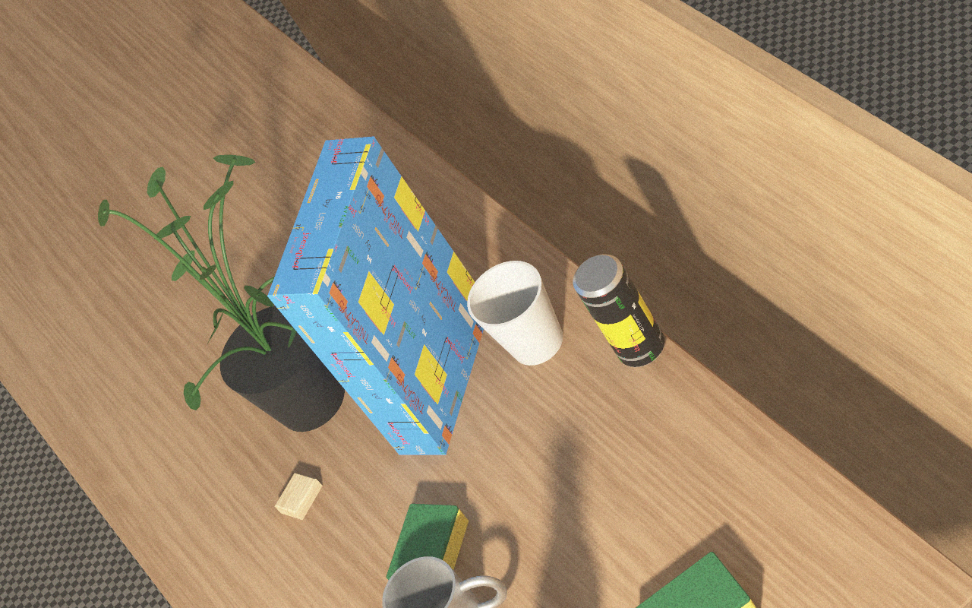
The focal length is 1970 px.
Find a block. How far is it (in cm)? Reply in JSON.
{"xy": [298, 495], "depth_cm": 210.5}
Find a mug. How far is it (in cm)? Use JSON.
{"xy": [437, 587], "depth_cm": 194.8}
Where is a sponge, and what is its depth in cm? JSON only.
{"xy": [430, 535], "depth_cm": 198.3}
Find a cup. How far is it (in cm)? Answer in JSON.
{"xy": [516, 311], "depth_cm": 212.0}
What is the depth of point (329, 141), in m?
1.988
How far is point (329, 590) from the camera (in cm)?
203.5
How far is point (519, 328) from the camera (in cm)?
203.6
